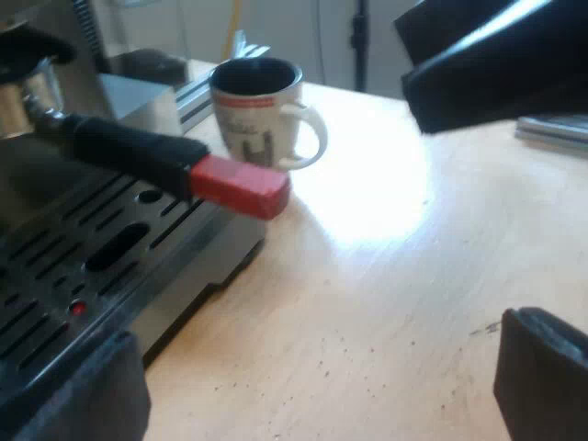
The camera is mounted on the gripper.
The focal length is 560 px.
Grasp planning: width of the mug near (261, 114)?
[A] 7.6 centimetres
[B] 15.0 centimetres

A

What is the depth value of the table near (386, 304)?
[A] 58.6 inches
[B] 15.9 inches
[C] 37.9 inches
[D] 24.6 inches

B

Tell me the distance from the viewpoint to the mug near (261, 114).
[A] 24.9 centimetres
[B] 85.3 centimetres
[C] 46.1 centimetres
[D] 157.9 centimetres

C

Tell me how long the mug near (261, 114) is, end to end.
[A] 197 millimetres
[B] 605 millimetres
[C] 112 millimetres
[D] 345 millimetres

C

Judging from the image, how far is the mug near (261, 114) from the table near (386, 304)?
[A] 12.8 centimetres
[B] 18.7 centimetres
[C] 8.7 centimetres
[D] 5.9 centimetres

B

